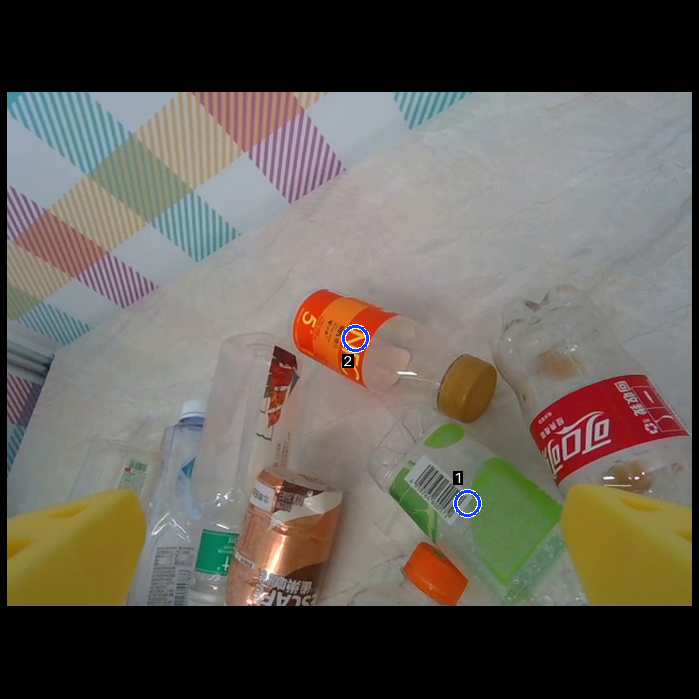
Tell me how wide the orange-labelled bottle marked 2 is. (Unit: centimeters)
5.6 centimetres

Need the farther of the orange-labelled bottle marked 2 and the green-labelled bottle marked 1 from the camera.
The orange-labelled bottle

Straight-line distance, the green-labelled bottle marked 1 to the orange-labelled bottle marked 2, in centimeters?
12.9 centimetres

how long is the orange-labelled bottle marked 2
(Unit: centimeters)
15.3 centimetres

